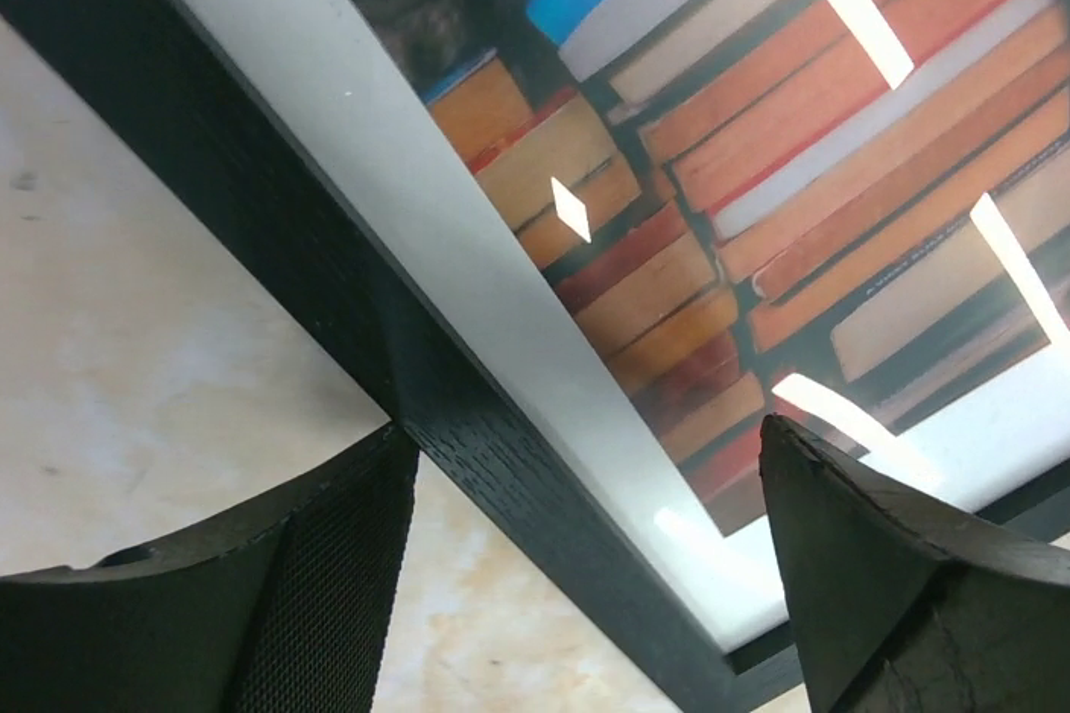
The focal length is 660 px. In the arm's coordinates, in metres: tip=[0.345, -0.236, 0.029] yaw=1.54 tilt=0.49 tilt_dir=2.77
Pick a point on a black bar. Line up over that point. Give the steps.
Black bar: pixel (514, 440)
Spot straight below the gripper: (585, 413)
Offset right in the picture ≈ -0.018 m
Offset up in the picture ≈ -0.006 m
Picture right, in the arm's axes = (cos(yaw), sin(yaw)) = (cos(1.54), sin(1.54)) = (0.031, 1.000)
Picture up, in the arm's axes = (-sin(yaw), cos(yaw)) = (-1.000, 0.031)
Move = offset right * picture right + offset up * picture up = -0.018 * (0.031, 1.000) + (-0.006) * (-1.000, 0.031) = (0.005, -0.018) m
Goal = tip + move = (0.345, -0.236) + (0.005, -0.018) = (0.350, -0.254) m
Length of the move = sqrt(0.005^2 + (-0.018)^2) = 0.019 m
Lined up to begin with (within 0.02 m)? 0.019 < 0.02, so yes
